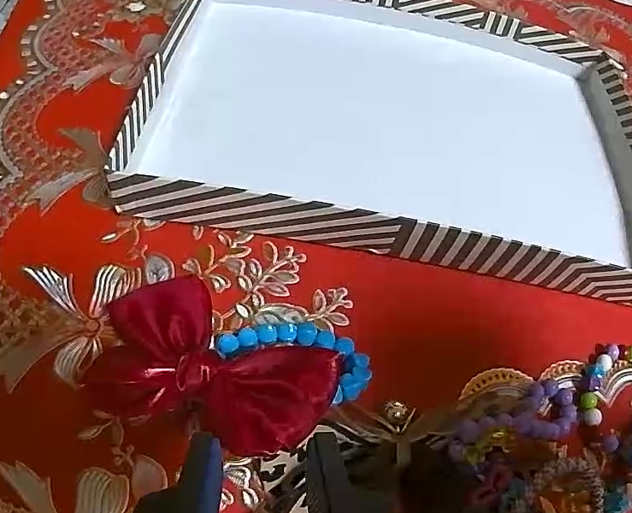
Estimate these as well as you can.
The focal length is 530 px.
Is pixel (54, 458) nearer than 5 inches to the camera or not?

Nope.

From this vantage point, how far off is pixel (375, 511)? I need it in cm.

8.8 centimeters or so.

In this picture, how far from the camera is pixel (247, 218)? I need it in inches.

Pixel (247, 218) sits about 10.2 inches away.

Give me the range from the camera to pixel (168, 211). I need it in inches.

It's about 10.3 inches away.

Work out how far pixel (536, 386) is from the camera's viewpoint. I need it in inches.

I'd say 9.5 inches.

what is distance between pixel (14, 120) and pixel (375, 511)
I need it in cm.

Just about 33.3 centimeters.

